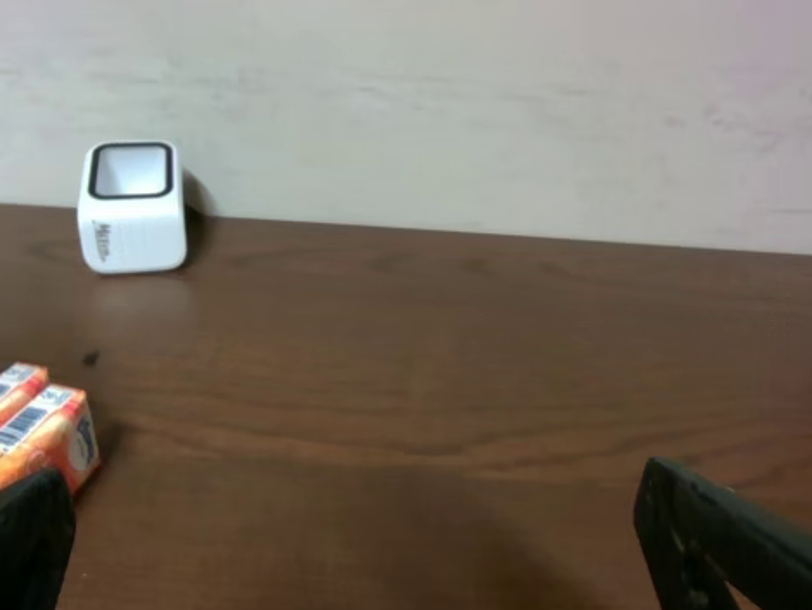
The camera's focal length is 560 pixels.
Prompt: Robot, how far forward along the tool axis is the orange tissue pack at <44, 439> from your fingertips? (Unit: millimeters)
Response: Approx. 137 mm.

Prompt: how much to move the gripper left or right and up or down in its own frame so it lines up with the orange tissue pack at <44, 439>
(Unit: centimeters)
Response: Move 14.0 cm to the left and 9.1 cm down.

